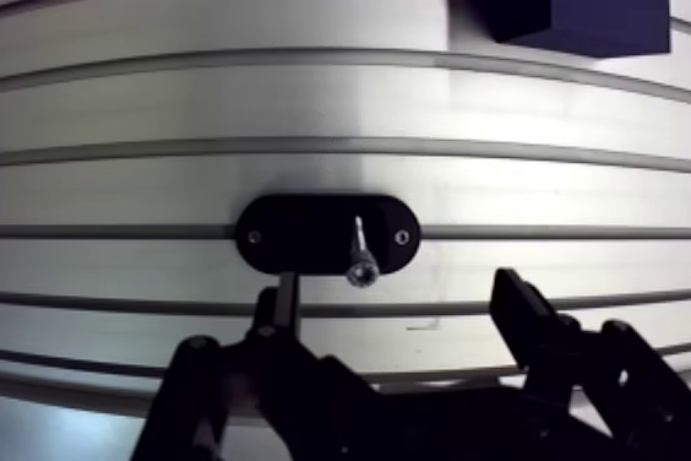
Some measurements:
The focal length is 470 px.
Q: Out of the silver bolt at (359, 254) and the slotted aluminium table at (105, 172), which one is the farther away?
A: The slotted aluminium table.
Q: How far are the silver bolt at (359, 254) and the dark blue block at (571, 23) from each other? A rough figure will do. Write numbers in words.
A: Six inches.
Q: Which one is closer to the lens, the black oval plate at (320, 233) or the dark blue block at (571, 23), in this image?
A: The dark blue block.
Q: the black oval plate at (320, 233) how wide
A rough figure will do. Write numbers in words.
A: Two inches.
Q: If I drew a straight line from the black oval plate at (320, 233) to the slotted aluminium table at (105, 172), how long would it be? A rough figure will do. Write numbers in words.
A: Five inches.
